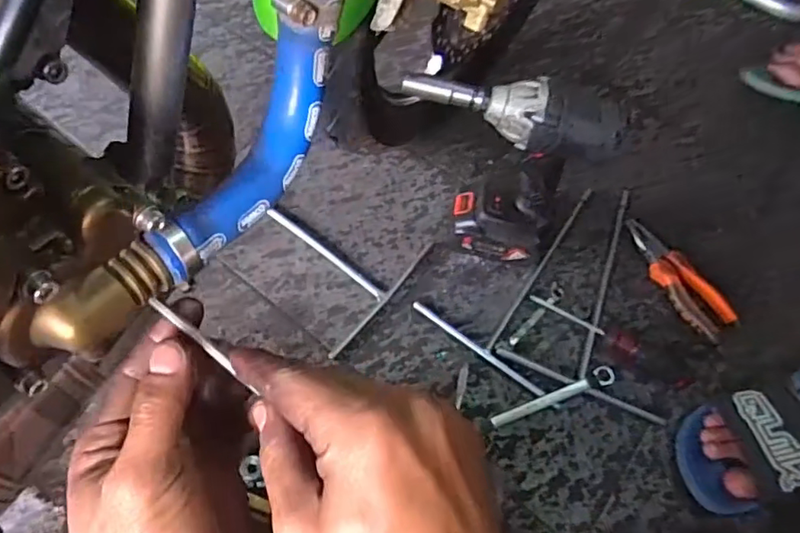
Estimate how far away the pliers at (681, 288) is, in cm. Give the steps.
Edge pixels: (625, 221), (730, 326)
Real span across the view ≈ 18.4 cm
Span in the image = √((730 - 625)² + (326 - 221)²) = 148 px
Focal length ≈ 580 px
Depth = focal length × real span / span in the image = 580 × 18.4 / 148 = 72.1 cm
